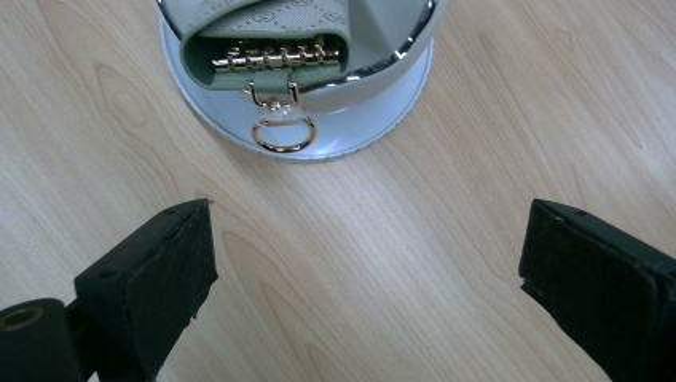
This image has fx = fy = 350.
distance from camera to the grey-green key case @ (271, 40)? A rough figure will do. Around 0.13 m.
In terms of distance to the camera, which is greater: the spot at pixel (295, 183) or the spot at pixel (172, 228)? The spot at pixel (295, 183).
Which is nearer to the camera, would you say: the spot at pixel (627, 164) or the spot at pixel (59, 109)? The spot at pixel (59, 109).
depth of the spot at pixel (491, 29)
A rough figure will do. Around 0.25 m.
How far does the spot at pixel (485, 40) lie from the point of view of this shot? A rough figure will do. Around 0.25 m.
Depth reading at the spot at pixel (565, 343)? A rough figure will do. Around 0.24 m.
